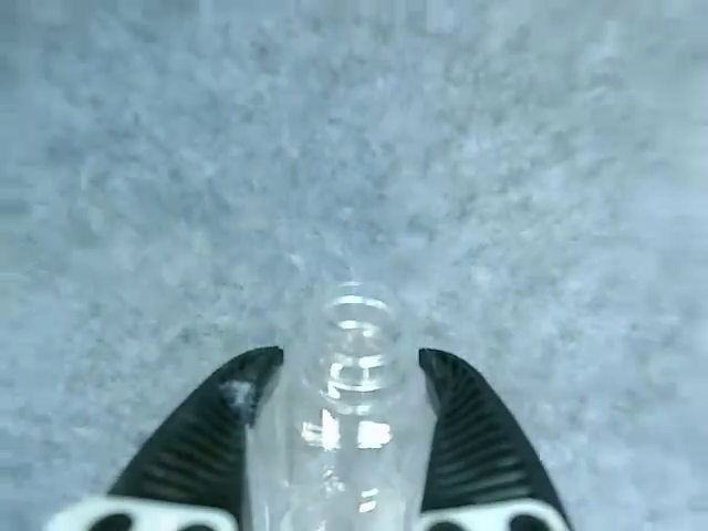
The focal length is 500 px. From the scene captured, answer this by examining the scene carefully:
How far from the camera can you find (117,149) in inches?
5.13

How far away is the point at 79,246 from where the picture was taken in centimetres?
14.6

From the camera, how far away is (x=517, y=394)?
16.3 centimetres

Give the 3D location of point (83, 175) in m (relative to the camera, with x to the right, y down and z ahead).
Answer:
(-0.076, -0.024, 0.135)

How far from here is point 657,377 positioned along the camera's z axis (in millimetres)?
156

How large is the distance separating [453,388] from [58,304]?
126 millimetres

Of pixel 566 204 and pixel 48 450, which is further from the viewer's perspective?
pixel 48 450

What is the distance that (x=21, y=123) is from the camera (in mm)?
129

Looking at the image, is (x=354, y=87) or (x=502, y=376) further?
(x=502, y=376)

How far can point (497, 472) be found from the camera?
0.082m

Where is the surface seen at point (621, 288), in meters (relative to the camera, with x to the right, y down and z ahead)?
(0.072, 0.006, 0.141)

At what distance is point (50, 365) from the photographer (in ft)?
0.556

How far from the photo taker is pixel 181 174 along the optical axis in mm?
132

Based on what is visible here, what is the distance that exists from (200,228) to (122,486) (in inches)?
3.13

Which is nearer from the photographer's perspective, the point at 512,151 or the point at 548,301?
the point at 512,151

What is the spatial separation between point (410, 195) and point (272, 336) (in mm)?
64

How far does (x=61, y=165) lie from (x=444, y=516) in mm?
127
